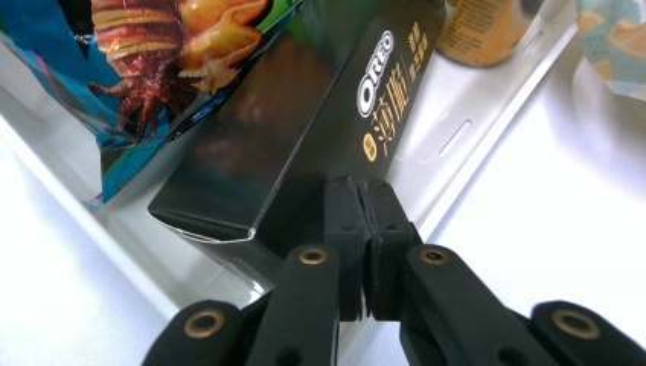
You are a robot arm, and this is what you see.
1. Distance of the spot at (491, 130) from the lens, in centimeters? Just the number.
19.7
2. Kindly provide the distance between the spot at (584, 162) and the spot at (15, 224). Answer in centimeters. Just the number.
29.7
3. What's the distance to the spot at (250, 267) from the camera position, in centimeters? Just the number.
9.1
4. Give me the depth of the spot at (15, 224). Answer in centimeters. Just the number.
14.8
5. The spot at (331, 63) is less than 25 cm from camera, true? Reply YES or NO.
YES
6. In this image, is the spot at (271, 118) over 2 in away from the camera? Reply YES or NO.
YES
